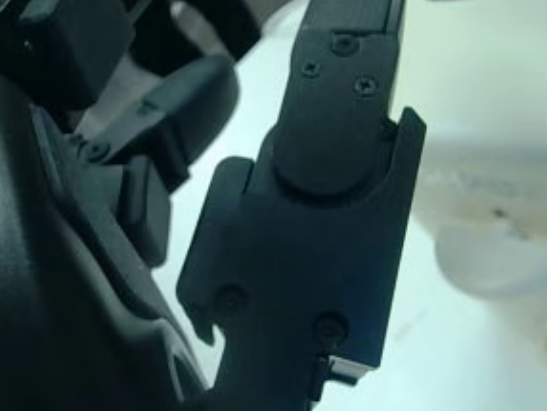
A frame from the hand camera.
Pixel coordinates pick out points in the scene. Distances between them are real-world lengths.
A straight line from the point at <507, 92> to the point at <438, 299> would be 18.2 centimeters long.
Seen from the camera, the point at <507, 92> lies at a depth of 14.1 centimeters.
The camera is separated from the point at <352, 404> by 29.9 centimeters.
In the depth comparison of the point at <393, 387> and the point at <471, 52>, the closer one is the point at <471, 52>.
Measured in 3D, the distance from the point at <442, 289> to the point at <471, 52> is 17.6 centimeters.
